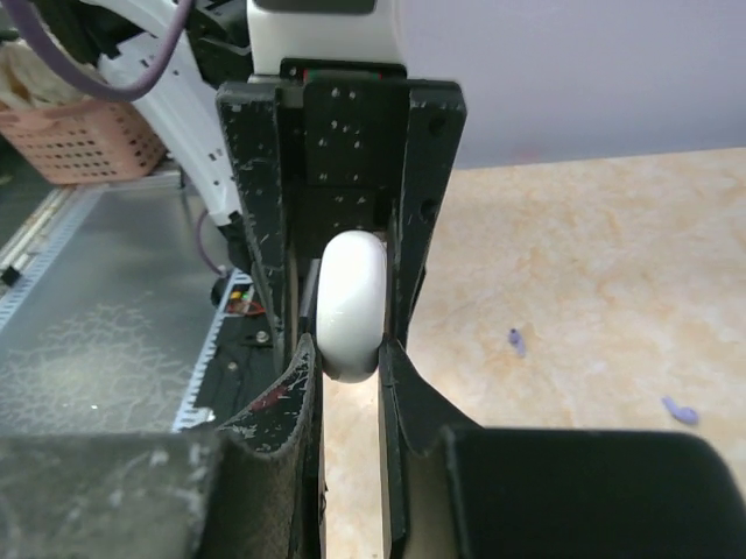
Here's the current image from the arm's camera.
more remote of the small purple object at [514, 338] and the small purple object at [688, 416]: small purple object at [514, 338]
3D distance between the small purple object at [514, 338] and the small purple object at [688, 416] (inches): 7.0
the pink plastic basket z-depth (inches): 31.7
